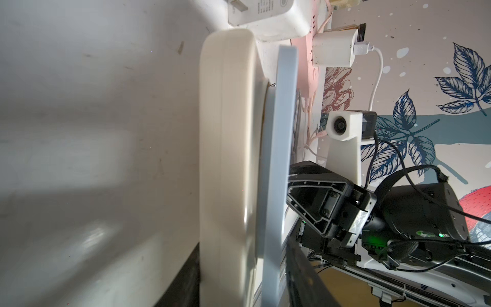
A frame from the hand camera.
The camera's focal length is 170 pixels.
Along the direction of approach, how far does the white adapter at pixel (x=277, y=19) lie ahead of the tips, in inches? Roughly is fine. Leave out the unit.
4

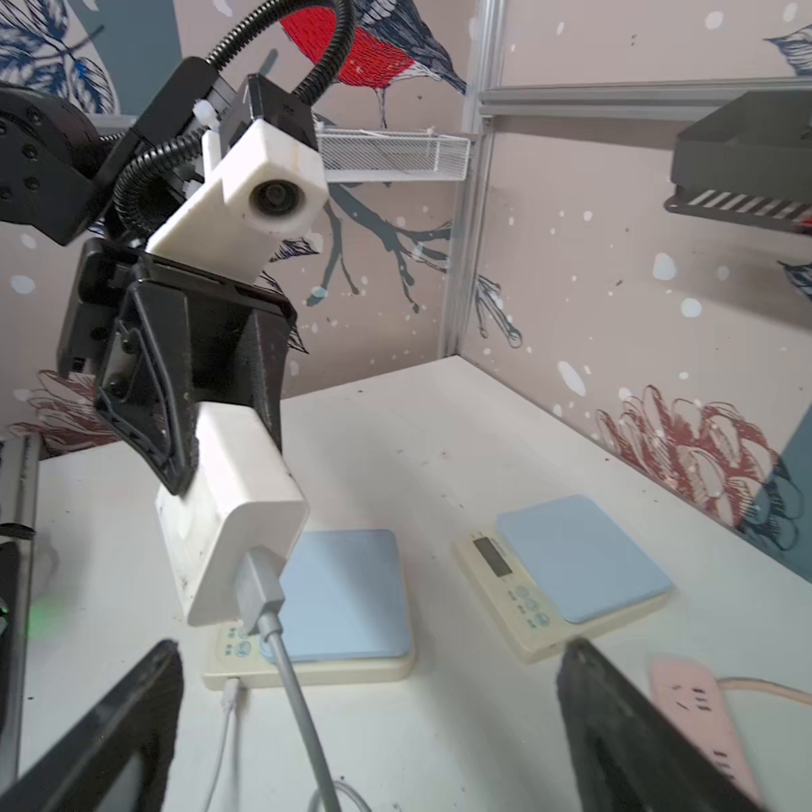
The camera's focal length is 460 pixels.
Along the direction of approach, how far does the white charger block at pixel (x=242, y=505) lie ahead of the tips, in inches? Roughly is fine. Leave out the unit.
2

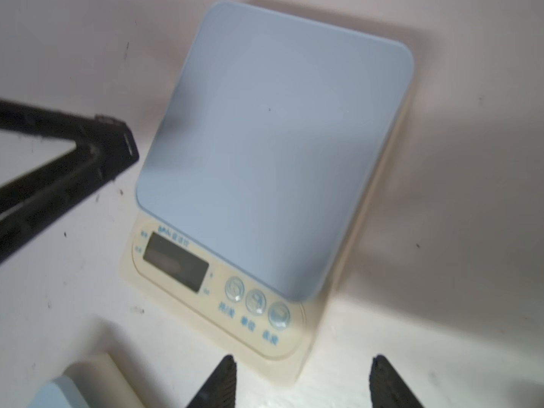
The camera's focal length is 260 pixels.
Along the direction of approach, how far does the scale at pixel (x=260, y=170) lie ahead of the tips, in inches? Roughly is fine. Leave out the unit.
3

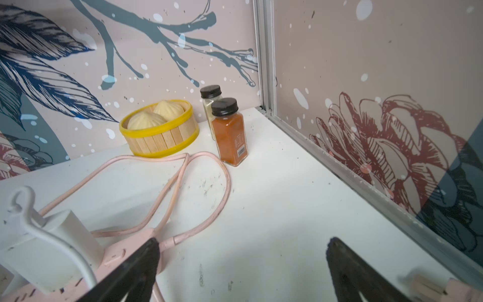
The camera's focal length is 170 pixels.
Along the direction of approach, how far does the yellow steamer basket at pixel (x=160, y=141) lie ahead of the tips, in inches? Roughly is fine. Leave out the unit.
10

